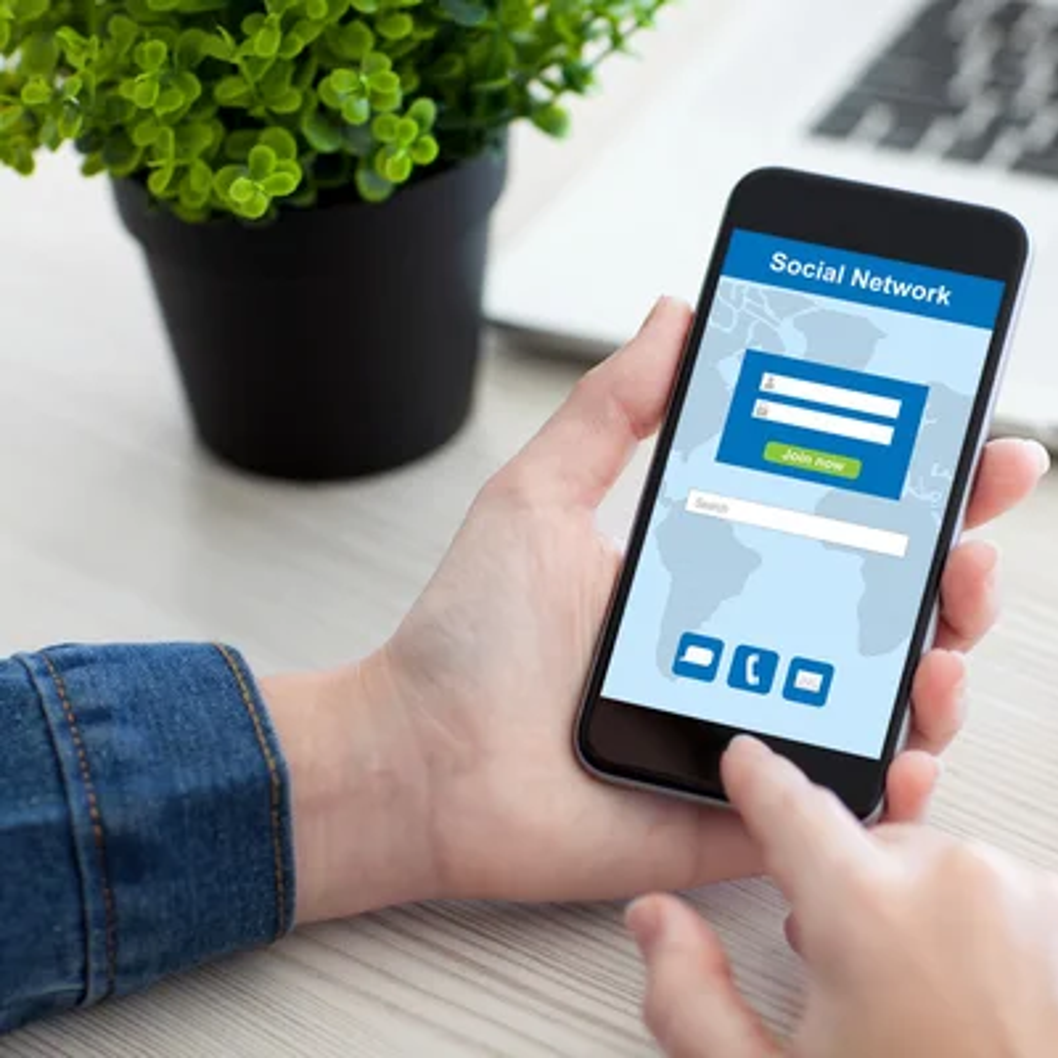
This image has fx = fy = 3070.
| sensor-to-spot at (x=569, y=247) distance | 835mm. |
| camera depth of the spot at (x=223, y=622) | 723mm. |
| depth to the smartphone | 657mm. |
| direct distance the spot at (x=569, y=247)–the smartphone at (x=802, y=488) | 201mm. |
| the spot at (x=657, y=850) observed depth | 644mm. |
